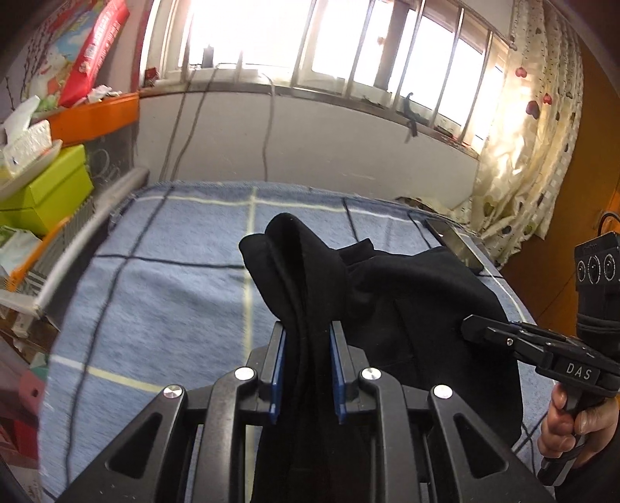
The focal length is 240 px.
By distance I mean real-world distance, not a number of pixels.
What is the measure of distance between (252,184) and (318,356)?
1.172 ft

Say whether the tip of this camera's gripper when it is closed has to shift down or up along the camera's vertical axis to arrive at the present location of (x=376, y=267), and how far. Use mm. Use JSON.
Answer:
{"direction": "up", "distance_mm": 34}

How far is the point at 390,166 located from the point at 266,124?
36.5 cm

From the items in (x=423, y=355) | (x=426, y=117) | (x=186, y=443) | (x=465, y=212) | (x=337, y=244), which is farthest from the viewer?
(x=465, y=212)

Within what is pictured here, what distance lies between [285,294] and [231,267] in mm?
173

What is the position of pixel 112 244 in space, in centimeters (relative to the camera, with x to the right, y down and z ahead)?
(-26.8, -2.9, 24.8)

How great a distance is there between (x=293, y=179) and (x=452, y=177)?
20.85 inches

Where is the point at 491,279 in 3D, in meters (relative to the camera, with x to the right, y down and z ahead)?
(0.384, 0.028, 0.384)

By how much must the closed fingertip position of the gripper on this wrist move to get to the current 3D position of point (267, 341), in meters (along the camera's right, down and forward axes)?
(-0.036, 0.036, 0.082)

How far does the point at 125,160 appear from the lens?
1.418 feet

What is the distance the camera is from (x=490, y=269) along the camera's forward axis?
41.7 cm

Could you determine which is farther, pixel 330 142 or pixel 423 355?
pixel 330 142

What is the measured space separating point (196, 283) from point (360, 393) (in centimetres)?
22.1

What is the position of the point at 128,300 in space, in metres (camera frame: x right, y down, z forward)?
(-0.187, 0.036, 0.198)

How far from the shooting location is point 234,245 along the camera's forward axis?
302 millimetres

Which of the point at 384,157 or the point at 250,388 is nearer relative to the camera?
the point at 250,388

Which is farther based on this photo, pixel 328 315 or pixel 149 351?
pixel 149 351

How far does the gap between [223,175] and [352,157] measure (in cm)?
35.1

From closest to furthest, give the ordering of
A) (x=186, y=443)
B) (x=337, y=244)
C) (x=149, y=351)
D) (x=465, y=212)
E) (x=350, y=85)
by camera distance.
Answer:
(x=186, y=443) → (x=149, y=351) → (x=337, y=244) → (x=350, y=85) → (x=465, y=212)

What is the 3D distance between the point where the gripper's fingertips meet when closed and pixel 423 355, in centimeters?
8.2

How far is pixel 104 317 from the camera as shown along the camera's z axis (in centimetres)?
17.3

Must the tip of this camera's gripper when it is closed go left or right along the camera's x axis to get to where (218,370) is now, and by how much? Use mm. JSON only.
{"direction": "left", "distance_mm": 74}

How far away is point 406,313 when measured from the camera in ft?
0.497

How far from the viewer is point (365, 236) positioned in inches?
14.90

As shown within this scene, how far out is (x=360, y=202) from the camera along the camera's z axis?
1.441ft

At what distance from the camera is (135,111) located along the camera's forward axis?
36.8cm

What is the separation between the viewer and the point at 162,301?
211mm
